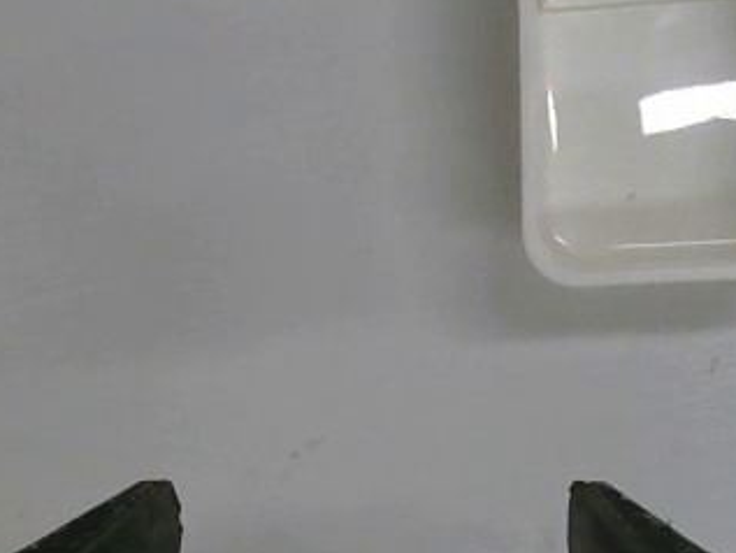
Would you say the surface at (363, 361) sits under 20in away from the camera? Yes.
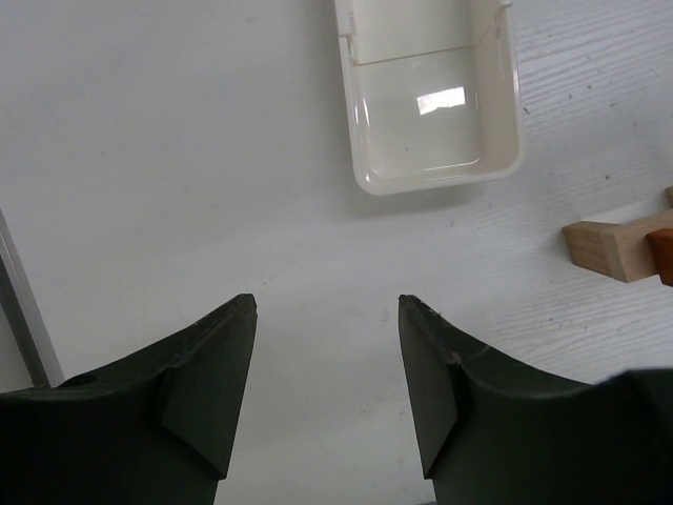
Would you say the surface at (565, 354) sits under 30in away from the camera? Yes.
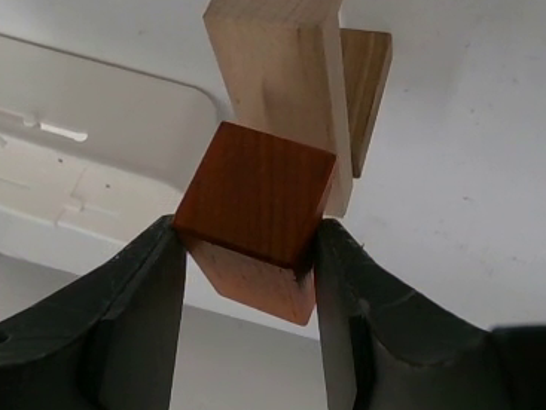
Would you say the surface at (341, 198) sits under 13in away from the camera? Yes.
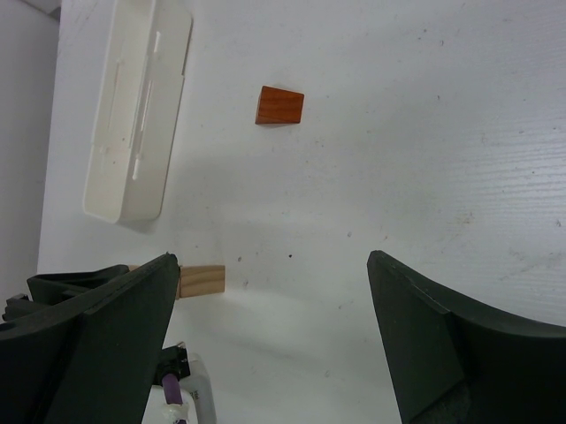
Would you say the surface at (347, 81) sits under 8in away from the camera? No.
